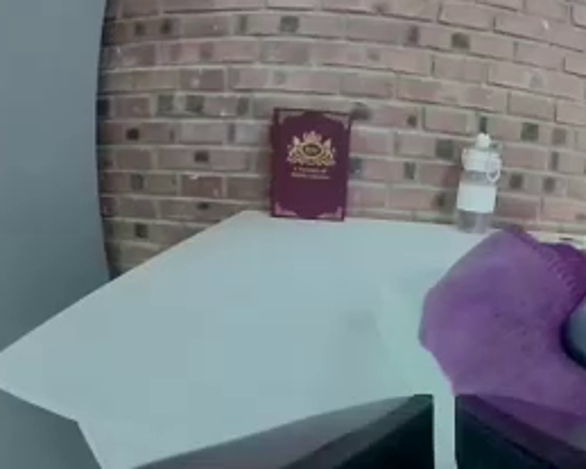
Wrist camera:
farther item, the cloth at (523, 325) vs the spot at pixel (308, 3) ... The spot at pixel (308, 3).
the cloth at (523, 325) to the spot at pixel (177, 420) dist ... 23 cm.
farther of the spot at pixel (177, 420) and the spot at pixel (351, 84) ... The spot at pixel (351, 84).
estimated 3D distance, the spot at pixel (308, 3) to the spot at pixel (329, 334) ... 68 cm.
